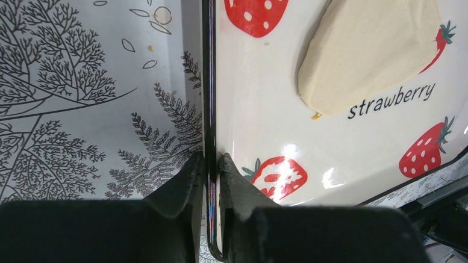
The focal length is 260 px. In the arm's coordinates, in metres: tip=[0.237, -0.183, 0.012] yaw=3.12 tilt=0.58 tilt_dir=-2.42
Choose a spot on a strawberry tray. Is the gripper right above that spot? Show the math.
Strawberry tray: pixel (337, 159)
Spot straight below the gripper: (210, 158)
Error right in the picture ≈ 0.119 m
Error up in the picture ≈ -0.038 m
Picture right, in the arm's axes = (cos(yaw), sin(yaw)) = (cos(3.12), sin(3.12)) = (-1.000, 0.022)
Picture up, in the arm's axes = (-sin(yaw), cos(yaw)) = (-0.022, -1.000)
Move = error right × picture right + error up × picture up = 0.119 × (-1.000, 0.022) + (-0.038) × (-0.022, -1.000) = (-0.118, 0.041) m
Target = tip + move = (0.237, -0.183) + (-0.118, 0.041) = (0.119, -0.142) m
Length of the move = √((-0.118)² + 0.041²) = 0.125 m
Lined up (within 0.02 m)? 0.125 ≥ 0.02, so no
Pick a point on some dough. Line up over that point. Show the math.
Dough: pixel (373, 47)
Spot straight below the gripper: (210, 158)
Error right in the picture ≈ 0.116 m
Error up in the picture ≈ 0.054 m
Picture right, in the arm's axes = (cos(yaw), sin(yaw)) = (cos(3.12), sin(3.12)) = (-1.000, 0.022)
Picture up, in the arm's axes = (-sin(yaw), cos(yaw)) = (-0.022, -1.000)
Move = error right × picture right + error up × picture up = 0.116 × (-1.000, 0.022) + 0.054 × (-0.022, -1.000) = (-0.117, -0.051) m
Target = tip + move = (0.237, -0.183) + (-0.117, -0.051) = (0.120, -0.234) m
Length of the move = √((-0.117)² + (-0.051)²) = 0.128 m
Already lined up (within 0.02 m)? 0.128 ≥ 0.02, so no
